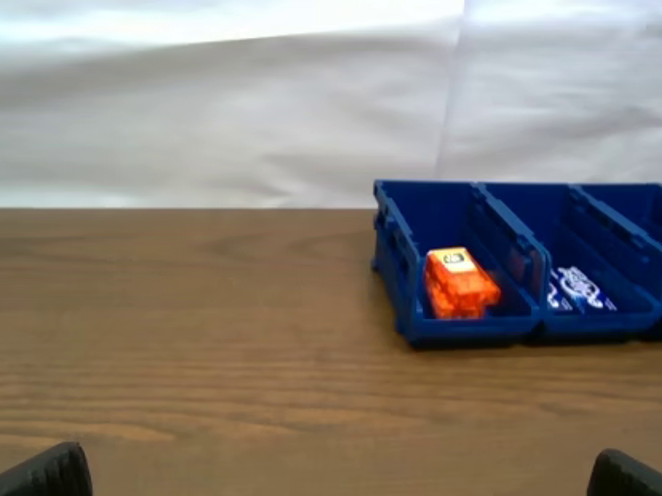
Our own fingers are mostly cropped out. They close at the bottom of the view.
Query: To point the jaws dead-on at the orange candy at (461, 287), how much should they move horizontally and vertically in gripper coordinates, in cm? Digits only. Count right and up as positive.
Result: [8, -10]
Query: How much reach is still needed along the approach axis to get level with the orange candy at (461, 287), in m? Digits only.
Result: 0.29
